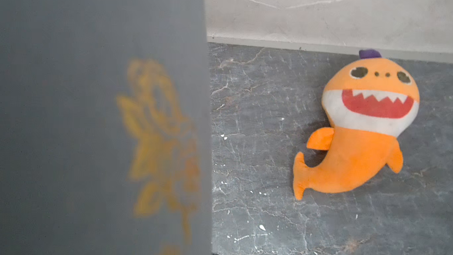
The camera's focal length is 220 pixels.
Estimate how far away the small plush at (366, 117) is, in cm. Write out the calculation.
Real size ≈ 19.4 cm
Edges: (335, 193), (391, 61)
Size in the image = √((391 − 335)² + (193 − 61)²) = 143 px
Depth = focal length × real size / size in the image = 220 × 19.4 / 143 = 29.8 cm
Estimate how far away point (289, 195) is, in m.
0.343
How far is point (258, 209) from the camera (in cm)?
33.7
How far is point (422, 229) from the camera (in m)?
0.310
